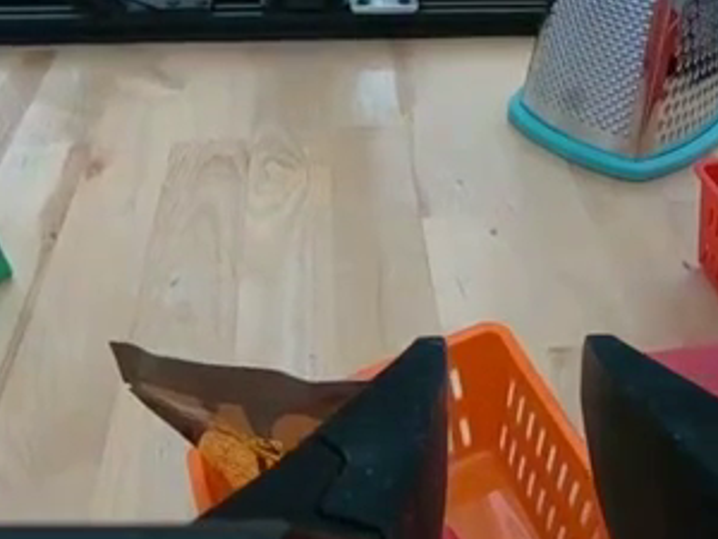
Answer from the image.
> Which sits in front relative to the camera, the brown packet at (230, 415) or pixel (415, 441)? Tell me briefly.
Pixel (415, 441) is in front.
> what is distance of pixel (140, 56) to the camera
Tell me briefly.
I'd say 0.552 meters.
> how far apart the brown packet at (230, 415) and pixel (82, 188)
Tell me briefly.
Straight line: 0.286 meters.
